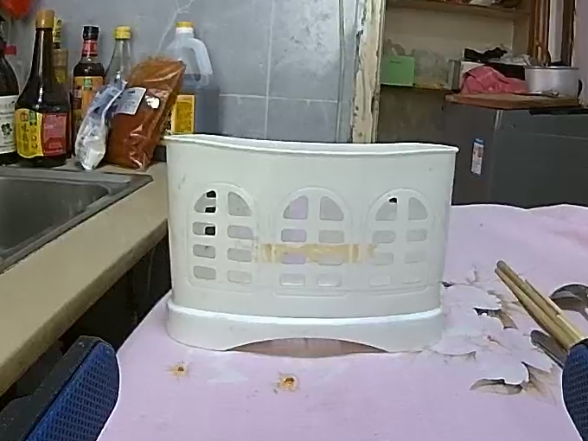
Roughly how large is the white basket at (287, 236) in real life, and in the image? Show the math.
True size ≈ 17.4 cm
Opposite edges: (169, 241), (444, 251)
Apparent size = √((444 − 169)² + (251 − 241)²) = 275 px
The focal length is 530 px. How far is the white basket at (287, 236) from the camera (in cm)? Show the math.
Distance from the camera = focal length × true size ÷ apparent size = 530 × 17.4 ÷ 275 = 33.5 cm
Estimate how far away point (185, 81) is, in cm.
88.1
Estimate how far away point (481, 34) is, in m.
2.236
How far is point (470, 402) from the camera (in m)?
0.272
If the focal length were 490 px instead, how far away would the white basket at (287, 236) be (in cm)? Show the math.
Distance from the camera = focal length × true size ÷ apparent size = 490 × 17.4 ÷ 275 = 31.0 cm
